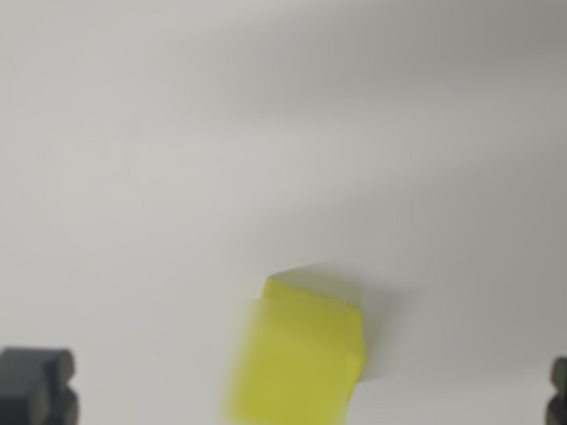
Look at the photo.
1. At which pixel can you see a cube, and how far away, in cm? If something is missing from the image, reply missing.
294,368, 28.0 cm
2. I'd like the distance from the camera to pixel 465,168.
Roughly 30.3 cm
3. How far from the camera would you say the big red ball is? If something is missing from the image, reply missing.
missing
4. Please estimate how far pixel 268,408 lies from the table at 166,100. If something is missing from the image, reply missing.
Roughly 15.9 cm
